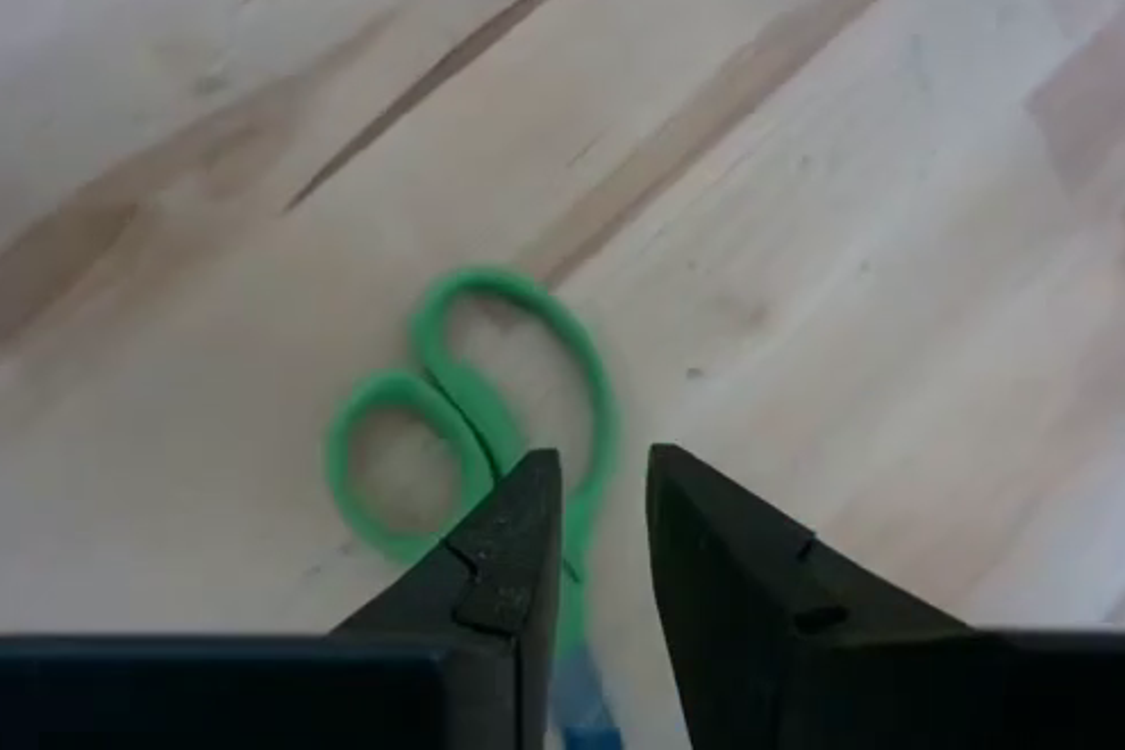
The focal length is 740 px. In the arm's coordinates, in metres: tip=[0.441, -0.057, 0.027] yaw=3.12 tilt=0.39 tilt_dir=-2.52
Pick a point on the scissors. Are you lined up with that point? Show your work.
Scissors: pixel (451, 396)
Where the gripper would land: (524, 422)
Offset right in the picture: about -0.015 m
Offset up in the picture: about 0.006 m
Picture right, in the arm's axes = (cos(yaw), sin(yaw)) = (cos(3.12), sin(3.12)) = (-1.000, 0.022)
Picture up, in the arm's axes = (-sin(yaw), cos(yaw)) = (-0.022, -1.000)
Move = offset right * picture right + offset up * picture up = -0.015 * (-1.000, 0.022) + 0.006 * (-0.022, -1.000) = (0.015, -0.006) m
Goal = tip + move = (0.441, -0.057) + (0.015, -0.006) = (0.456, -0.063) m
Length of the move = sqrt(0.015^2 + (-0.006)^2) = 0.016 m
Lined up (within 0.02 m)? 0.016 < 0.02, so yes
